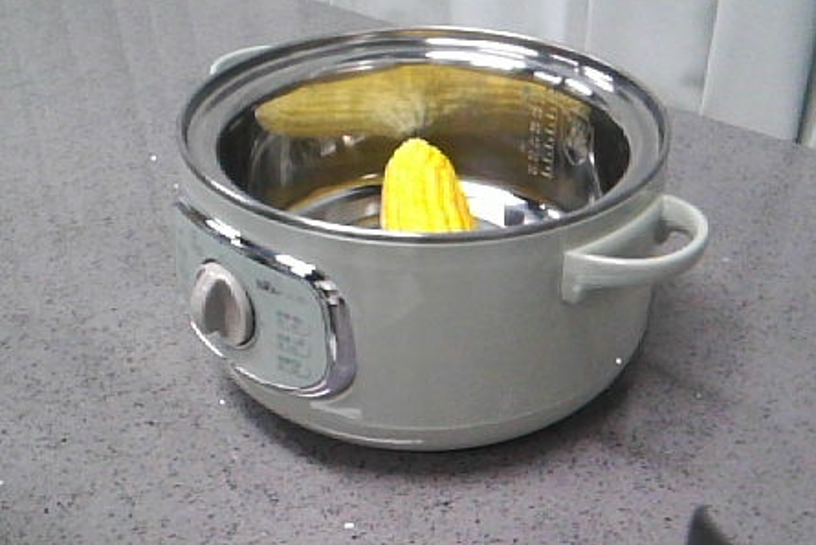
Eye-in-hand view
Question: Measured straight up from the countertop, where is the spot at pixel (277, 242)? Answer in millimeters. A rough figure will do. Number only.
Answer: 121

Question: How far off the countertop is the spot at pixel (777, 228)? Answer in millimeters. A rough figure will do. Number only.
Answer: 0

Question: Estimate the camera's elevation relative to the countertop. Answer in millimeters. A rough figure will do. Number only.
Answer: 321

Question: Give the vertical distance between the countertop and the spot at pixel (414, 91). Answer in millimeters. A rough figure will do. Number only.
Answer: 107

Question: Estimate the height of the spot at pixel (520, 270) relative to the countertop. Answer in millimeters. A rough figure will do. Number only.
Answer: 118

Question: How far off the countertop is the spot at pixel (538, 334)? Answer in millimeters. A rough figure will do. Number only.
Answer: 83

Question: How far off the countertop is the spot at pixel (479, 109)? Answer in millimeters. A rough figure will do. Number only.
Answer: 99

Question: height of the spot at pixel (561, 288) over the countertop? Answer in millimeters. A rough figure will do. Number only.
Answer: 105

